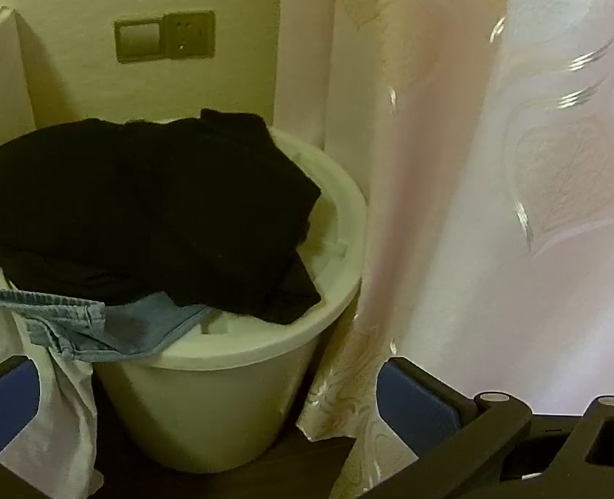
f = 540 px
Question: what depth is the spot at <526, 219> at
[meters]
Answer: Roughly 0.382 meters.

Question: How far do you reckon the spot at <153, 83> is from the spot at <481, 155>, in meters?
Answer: Best guess: 0.688 meters.

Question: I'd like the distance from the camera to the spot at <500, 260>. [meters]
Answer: It's about 0.417 meters away.

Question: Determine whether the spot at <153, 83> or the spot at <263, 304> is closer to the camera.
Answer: The spot at <263, 304>, it seems.

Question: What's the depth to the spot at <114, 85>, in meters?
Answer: About 0.870 meters.

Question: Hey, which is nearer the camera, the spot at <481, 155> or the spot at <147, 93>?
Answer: The spot at <481, 155>, I think.

